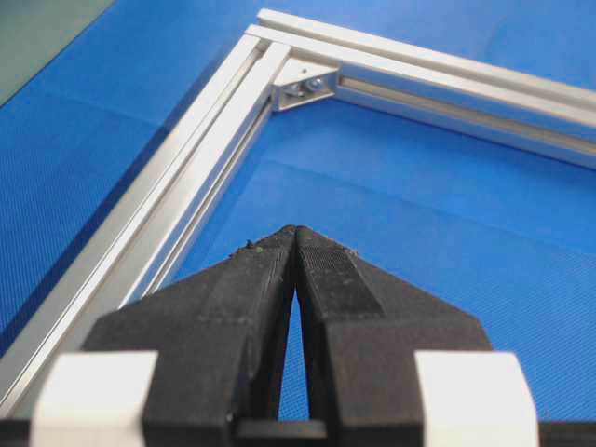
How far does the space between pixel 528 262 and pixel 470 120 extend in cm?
9.0

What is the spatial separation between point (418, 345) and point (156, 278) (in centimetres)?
19.0

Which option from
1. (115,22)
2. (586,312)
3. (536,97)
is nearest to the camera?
(586,312)

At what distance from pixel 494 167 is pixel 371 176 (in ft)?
0.227

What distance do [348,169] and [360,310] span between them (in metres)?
0.236

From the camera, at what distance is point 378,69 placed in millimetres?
330

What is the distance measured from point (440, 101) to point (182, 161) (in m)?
0.152

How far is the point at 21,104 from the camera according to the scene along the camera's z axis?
333 mm

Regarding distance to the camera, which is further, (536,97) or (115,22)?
(115,22)

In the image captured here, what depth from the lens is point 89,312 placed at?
22.6cm

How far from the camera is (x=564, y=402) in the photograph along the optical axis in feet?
0.775

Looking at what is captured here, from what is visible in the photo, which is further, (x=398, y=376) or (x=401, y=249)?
(x=401, y=249)

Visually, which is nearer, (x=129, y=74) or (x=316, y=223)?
(x=316, y=223)

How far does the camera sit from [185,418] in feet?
0.201

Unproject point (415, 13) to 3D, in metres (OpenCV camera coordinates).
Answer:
(0.090, -0.144, 0.413)

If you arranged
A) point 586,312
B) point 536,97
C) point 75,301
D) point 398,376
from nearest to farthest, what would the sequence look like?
point 398,376
point 75,301
point 586,312
point 536,97

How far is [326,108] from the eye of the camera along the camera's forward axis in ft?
1.130

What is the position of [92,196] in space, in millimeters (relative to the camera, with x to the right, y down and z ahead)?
(-96, -12, 293)

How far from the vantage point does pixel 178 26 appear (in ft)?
1.276

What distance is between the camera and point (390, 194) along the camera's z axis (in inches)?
11.95

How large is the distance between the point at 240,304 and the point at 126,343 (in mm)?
18

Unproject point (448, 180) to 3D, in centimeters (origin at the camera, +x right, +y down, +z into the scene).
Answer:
(8.5, -2.1, 31.2)

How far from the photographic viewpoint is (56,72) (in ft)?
1.157
